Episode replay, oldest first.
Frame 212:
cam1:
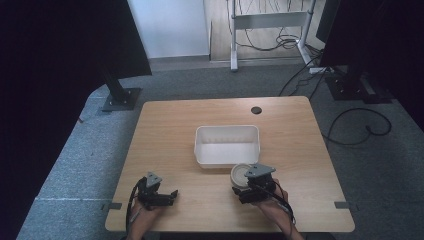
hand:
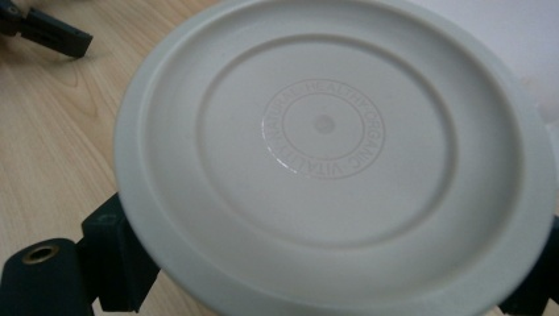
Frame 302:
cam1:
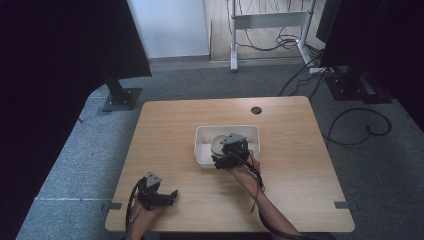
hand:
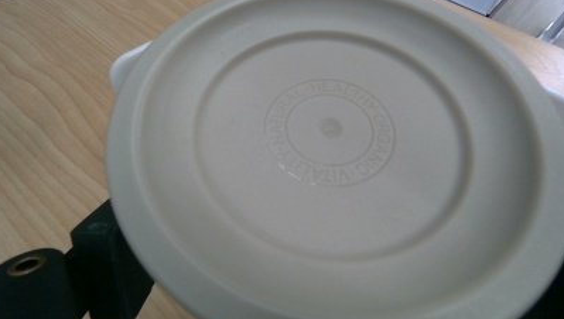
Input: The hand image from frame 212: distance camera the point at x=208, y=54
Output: ~8.7 centimeters
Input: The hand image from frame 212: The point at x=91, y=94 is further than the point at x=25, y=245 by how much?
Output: ~6.1 centimeters
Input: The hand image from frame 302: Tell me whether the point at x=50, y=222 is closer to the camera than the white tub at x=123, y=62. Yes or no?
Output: no
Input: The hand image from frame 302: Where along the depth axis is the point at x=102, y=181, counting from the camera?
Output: ~19.6 centimeters
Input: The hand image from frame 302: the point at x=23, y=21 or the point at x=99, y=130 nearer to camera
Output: the point at x=99, y=130
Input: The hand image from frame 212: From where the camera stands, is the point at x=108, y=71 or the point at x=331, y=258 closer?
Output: the point at x=331, y=258
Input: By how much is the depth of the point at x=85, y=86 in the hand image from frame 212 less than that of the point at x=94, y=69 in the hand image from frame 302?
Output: 3.6 centimeters
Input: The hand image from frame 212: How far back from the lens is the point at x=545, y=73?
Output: ~19.5 centimeters
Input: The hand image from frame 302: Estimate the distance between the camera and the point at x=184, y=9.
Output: ~31.7 centimeters
